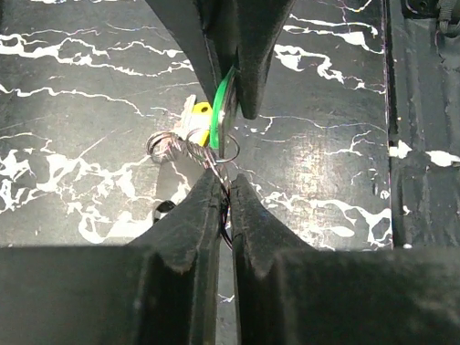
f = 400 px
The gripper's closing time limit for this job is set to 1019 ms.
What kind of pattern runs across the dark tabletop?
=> White marble-like veins
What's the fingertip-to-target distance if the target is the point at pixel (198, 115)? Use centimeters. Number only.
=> 15.7
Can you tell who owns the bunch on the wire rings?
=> No, the photo can't show that
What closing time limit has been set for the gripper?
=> 1019 ms
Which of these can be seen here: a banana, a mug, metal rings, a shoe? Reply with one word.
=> Rings
